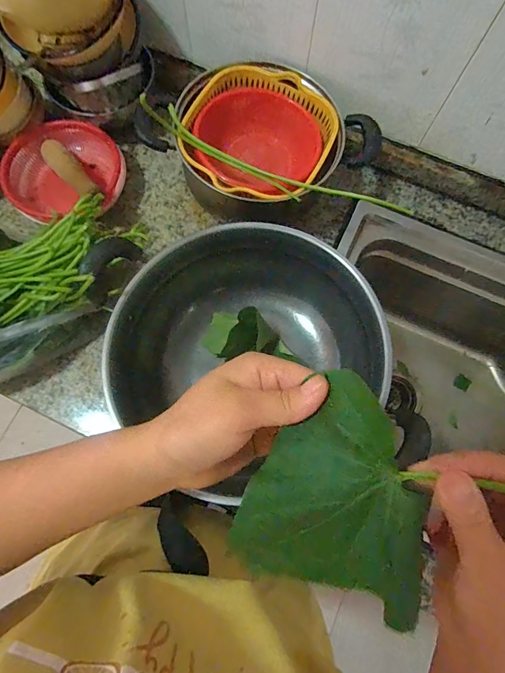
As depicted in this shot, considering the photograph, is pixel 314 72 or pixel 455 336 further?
pixel 455 336

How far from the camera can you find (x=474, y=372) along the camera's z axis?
0.787 meters

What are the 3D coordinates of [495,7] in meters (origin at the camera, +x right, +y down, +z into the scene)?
(0.262, -0.355, 0.392)

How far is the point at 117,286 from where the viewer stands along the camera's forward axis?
0.510 m

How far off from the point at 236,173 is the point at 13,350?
0.392 meters

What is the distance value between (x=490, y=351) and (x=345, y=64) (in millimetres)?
616

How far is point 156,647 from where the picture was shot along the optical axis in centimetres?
23.7

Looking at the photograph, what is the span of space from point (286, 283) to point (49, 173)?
45.4 cm

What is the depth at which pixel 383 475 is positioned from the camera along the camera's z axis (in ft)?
0.645

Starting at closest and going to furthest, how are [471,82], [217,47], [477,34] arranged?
1. [477,34]
2. [471,82]
3. [217,47]

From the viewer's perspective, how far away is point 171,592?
291 millimetres

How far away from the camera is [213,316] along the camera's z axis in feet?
1.787

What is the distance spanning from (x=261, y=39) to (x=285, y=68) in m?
0.058

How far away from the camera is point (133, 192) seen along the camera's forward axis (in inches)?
24.37

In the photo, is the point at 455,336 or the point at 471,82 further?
the point at 455,336

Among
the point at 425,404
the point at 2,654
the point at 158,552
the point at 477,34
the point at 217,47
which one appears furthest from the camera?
the point at 425,404

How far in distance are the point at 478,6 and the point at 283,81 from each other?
246mm

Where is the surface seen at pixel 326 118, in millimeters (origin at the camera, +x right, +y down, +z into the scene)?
(110, -322, 543)

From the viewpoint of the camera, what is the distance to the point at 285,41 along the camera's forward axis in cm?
52.7

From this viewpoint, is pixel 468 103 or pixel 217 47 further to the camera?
pixel 217 47

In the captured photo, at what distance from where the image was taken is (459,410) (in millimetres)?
773

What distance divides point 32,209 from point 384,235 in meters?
0.572

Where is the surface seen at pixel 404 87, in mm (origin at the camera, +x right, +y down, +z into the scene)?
(212, -346, 509)
